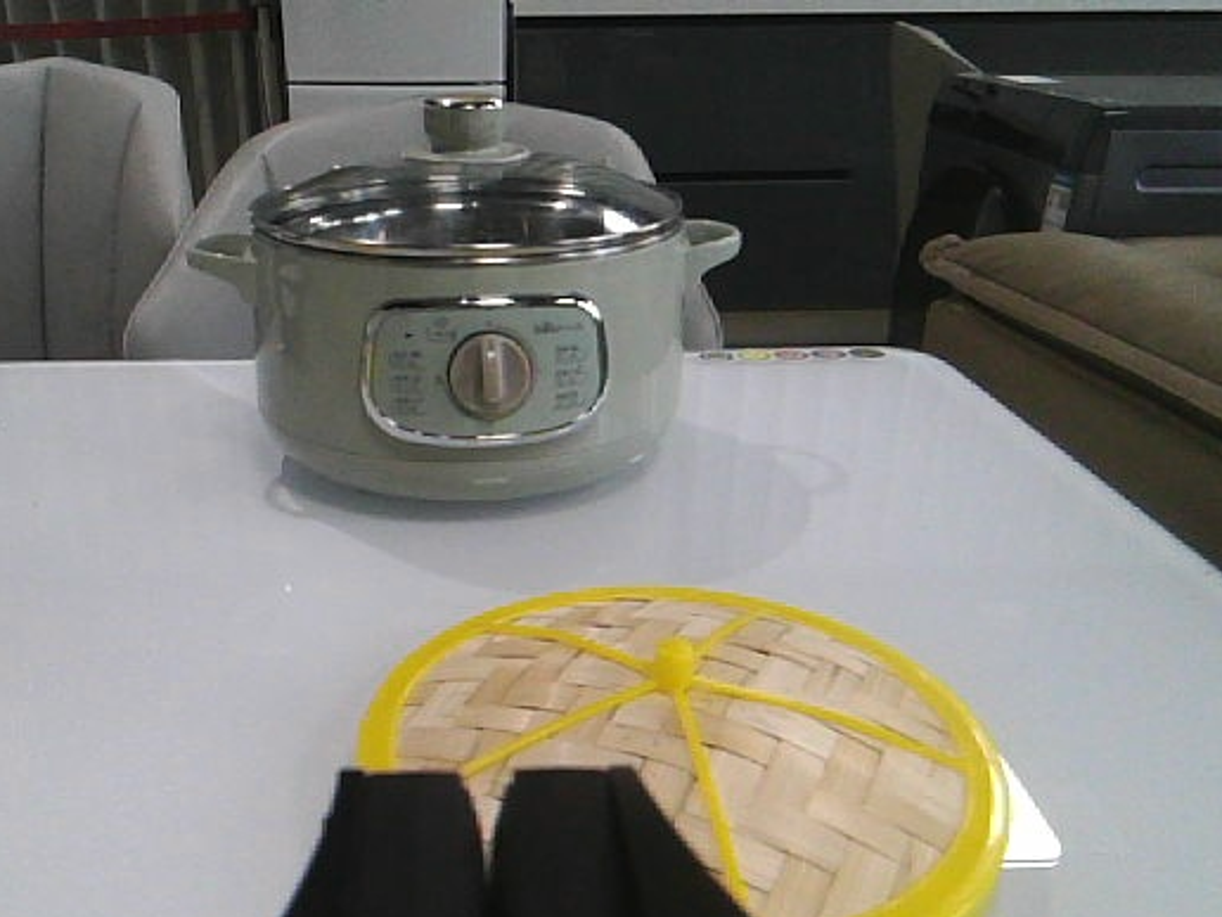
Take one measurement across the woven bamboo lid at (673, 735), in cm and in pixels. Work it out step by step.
Actual span ≈ 21.3 cm
Edges: (444, 635), (995, 876)
Span in pixels = √((995 - 444)² + (876 - 635)²) = 601 px
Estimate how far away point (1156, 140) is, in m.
1.641
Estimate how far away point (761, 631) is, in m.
0.448
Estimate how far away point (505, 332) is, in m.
0.554
